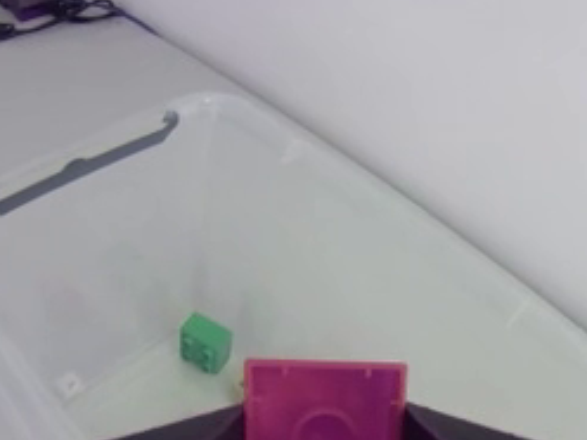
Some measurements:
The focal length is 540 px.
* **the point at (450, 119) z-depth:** 50 centimetres
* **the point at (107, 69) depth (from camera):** 68 centimetres
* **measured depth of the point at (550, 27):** 39 centimetres
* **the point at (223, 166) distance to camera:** 32 centimetres
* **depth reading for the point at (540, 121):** 43 centimetres
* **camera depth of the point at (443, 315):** 25 centimetres
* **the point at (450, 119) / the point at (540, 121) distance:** 9 centimetres
